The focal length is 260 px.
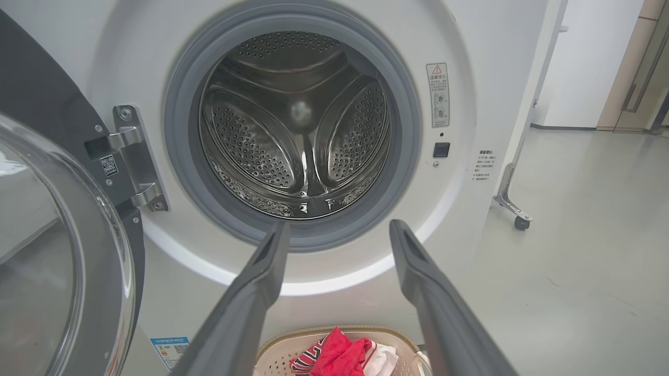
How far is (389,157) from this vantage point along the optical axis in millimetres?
373

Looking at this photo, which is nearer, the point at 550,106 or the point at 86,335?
the point at 86,335

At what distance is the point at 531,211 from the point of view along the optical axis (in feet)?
3.665

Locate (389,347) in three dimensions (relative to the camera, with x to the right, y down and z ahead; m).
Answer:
(0.093, 0.273, 0.433)

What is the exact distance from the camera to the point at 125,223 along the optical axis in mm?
267

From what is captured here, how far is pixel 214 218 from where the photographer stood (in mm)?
352

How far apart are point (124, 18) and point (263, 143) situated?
1.294 ft

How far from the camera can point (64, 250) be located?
0.198 m

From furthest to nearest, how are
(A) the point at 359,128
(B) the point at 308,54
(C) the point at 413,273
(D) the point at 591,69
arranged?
(D) the point at 591,69 > (A) the point at 359,128 > (B) the point at 308,54 > (C) the point at 413,273

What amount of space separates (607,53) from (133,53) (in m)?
3.679

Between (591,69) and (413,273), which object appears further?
(591,69)

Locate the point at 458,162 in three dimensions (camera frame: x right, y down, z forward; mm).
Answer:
(173, -35, 354)

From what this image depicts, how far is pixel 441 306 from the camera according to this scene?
2.50 inches

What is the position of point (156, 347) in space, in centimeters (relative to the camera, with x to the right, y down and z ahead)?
(-30.6, 27.3, 42.4)

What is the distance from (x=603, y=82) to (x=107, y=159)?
378.9 centimetres

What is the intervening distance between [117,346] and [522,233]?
3.883 feet

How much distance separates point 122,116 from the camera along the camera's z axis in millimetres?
276

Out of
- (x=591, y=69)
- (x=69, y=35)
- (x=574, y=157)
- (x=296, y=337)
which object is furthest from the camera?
(x=591, y=69)

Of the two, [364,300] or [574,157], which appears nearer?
[364,300]

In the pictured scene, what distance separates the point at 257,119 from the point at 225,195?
28.7 cm

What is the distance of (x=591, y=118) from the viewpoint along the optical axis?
2.574 meters

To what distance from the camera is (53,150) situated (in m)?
0.143

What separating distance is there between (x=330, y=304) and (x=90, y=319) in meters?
0.312
